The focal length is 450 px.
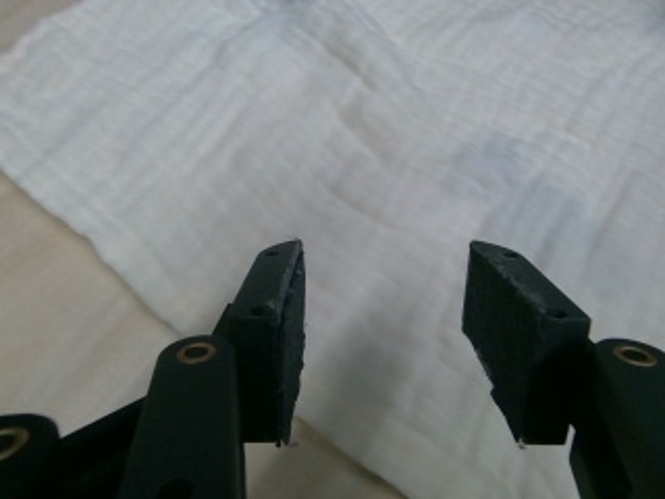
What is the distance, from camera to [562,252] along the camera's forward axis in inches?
6.11

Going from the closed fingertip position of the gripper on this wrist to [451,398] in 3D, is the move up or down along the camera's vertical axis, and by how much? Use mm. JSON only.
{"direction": "down", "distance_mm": 38}

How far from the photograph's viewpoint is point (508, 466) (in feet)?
0.413

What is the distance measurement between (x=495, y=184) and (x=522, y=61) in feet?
0.227

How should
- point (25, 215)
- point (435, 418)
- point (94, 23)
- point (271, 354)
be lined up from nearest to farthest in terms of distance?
point (271, 354), point (435, 418), point (25, 215), point (94, 23)

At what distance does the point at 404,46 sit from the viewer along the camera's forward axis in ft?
0.647

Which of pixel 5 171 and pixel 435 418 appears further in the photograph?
pixel 5 171

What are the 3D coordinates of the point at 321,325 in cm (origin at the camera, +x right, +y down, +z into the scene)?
(-0.3, 2.4, 14.2)

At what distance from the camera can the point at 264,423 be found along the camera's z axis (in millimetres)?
76

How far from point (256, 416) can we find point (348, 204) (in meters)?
0.098

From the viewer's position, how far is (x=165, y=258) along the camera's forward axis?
0.151m

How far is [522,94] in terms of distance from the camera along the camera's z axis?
0.613ft

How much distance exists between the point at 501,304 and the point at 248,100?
13.7cm

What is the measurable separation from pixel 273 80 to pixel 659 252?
0.529 ft

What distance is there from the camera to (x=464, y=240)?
0.156 metres

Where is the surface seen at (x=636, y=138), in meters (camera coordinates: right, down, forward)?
(0.124, -0.045, 0.179)

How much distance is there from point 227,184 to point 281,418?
0.347 feet

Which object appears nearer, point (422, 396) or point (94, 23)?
point (422, 396)

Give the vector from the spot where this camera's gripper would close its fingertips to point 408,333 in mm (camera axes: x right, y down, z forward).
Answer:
(10, 20, 30)

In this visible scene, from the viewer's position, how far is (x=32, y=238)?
0.502 feet

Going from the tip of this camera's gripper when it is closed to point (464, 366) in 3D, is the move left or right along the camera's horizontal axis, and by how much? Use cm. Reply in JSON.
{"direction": "right", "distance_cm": 2.7}

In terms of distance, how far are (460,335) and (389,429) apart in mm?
37

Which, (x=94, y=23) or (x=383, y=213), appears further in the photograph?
(x=94, y=23)

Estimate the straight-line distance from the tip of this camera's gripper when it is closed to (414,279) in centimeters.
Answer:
4.0

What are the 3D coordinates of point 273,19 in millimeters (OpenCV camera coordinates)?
(-26, -103, 202)

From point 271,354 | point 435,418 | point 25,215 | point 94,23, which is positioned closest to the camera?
point 271,354

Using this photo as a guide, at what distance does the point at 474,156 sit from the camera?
0.172 meters
